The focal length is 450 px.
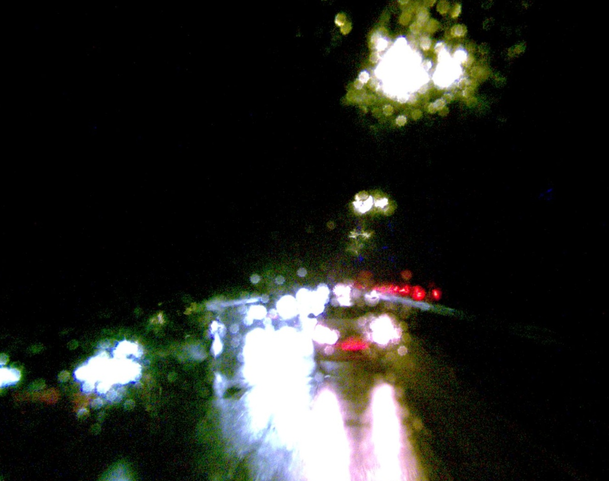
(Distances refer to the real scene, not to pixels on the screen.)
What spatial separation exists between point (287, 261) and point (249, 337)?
55.0m

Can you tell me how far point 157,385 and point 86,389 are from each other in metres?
1.10

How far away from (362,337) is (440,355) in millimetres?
2270

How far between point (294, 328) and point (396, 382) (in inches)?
448

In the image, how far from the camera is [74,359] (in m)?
5.01

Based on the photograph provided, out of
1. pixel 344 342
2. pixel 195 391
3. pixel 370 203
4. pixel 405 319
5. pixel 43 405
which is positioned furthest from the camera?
pixel 370 203

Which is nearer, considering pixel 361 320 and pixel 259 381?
pixel 259 381

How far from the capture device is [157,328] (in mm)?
6723

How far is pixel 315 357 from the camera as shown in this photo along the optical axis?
336 inches

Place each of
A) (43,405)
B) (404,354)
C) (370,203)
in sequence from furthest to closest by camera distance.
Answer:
(370,203), (404,354), (43,405)

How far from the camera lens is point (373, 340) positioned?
8708mm

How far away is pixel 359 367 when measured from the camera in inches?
338

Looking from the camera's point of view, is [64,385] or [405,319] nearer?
[64,385]

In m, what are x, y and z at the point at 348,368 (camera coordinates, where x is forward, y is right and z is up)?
(8.60, 0.86, -2.51)

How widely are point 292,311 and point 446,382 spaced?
12952 millimetres

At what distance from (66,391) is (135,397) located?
75 cm

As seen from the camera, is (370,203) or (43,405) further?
(370,203)

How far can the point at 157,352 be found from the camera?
6.14 meters

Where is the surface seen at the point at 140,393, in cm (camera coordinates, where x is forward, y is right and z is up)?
(555, -205, -191)

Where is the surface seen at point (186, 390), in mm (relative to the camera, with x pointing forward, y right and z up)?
(7669, -2059, -2597)

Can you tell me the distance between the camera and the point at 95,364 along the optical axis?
16.9ft

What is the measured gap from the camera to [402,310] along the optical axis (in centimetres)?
2320

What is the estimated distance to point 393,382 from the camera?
7447mm
